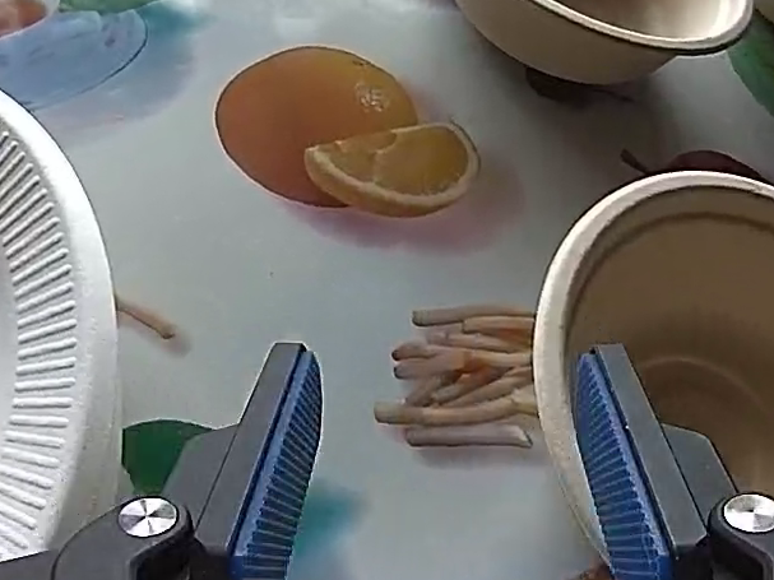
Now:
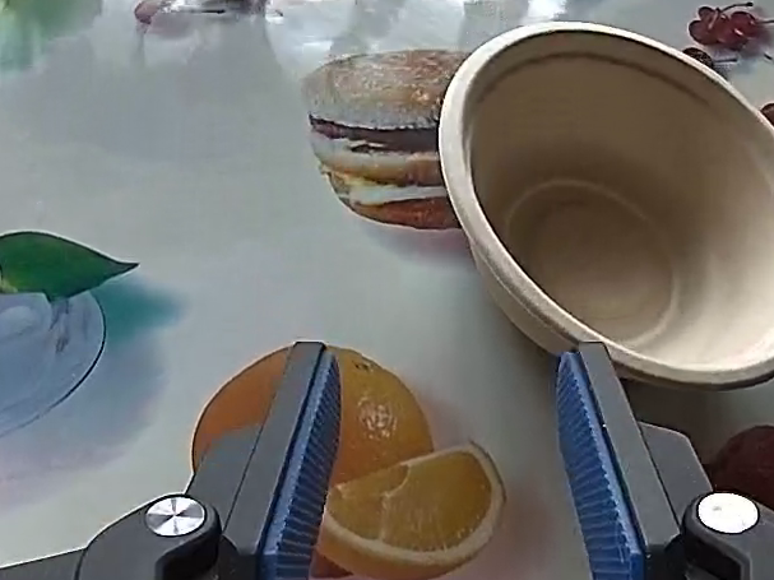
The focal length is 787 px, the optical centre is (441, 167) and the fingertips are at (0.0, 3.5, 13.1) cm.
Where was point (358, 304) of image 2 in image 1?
[355, 22]
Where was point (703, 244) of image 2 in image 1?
[647, 0]
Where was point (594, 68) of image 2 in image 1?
out of view
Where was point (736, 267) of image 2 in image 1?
[675, 8]
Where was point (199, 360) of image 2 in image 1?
[223, 55]
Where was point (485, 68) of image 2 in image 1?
out of view
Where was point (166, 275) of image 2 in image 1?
[197, 2]
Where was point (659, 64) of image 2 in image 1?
out of view
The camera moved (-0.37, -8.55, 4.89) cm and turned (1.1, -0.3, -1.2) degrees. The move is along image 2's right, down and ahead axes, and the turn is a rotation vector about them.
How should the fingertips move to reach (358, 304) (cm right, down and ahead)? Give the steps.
Match in image 1: (355, 22)
Lens distortion: small
With the camera's turn undone = (355, 22) rotated by (-1.1, 0.3, 1.2) degrees = (362, 36)
Disparity in y = 36 - 304 = -268 px
Pixels from centre = 36 - 167 = -131 px
Depth = (focal length · move down - pixels from centre · move ahead) / disparity = (787 · (-8.55) - (-131) · 4.89) / (-268) = (-6728.85 - (-640.59)) / (-268) = -6088.26 / (-268) = 22.7 cm
Right of the camera = (x - centre x) · depth / focal length = (358 - 441) · 22.7 / 787 = -2.4 cm
Down from the camera = (y - centre y) · depth / focal length = (304 - 167) · 22.7 / 787 = 4.0 cm
Offset = (right, down, depth) - fingertips = (-2.4, 4.0, 22.7) - (0.0, 3.5, 13.1) = (-2.4, 0.5, 9.6) cm
Would closing now pinch that exact spot? no
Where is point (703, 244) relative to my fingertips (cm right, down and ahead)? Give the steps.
Match in image 1: (647, 0)
Lens distortion: small
With the camera's turn undone = (647, 0) rotated by (-1.1, 0.3, 1.2) degrees = (654, 20)
Disparity in y = 20 - 244 = -224 px
Pixels from centre = 20 - 167 = -147 px
Depth = (focal length · move down - pixels from centre · move ahead) / disparity = (787 · (-8.55) - (-147) · 4.89) / (-224) = (-6728.85 - (-718.83)) / (-224) = -6010.02 / (-224) = 26.8 cm
Right of the camera ≈ 9.3 cm
Down from the camera ≈ 2.7 cm
Offset = (right, down, depth) - fingertips = (9.3, 2.7, 26.8) - (0.0, 3.5, 13.1) = (9.3, -0.8, 13.7) cm
Would closing now pinch that exact spot? no
